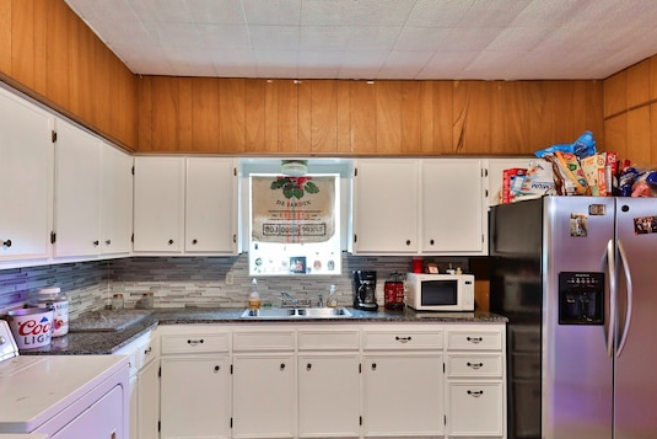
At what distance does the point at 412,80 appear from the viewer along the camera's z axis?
3296 mm

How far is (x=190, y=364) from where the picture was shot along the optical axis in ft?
8.62

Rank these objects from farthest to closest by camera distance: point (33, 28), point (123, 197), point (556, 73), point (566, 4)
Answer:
1. point (556, 73)
2. point (123, 197)
3. point (566, 4)
4. point (33, 28)

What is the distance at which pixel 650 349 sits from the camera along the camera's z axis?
2.44 m

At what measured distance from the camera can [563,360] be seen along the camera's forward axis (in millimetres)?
2434

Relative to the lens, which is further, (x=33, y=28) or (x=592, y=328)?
(x=592, y=328)

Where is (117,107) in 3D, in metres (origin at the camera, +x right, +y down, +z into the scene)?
(-1.49, -0.78, 2.81)

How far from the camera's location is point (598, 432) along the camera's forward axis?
2.43 meters

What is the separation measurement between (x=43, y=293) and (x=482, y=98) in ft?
10.8

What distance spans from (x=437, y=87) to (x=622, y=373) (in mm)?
2301

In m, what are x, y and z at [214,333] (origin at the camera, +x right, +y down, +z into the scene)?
(-0.77, 0.77, 2.67)

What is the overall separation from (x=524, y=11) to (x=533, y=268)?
1480 millimetres

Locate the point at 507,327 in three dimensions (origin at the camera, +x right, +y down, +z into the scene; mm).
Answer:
(1235, 752, 2838)

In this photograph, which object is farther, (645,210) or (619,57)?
(619,57)

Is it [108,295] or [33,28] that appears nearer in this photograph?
[33,28]

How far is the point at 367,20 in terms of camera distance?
2398 mm

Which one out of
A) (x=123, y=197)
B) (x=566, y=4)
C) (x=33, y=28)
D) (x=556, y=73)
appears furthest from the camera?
(x=556, y=73)

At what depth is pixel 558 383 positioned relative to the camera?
95.8 inches

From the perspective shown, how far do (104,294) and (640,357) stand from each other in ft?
11.8

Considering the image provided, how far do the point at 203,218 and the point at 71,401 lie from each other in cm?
177

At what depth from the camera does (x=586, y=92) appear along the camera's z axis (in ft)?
11.1

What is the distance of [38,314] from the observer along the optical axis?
189 centimetres

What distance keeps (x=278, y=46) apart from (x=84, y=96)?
1.23 meters
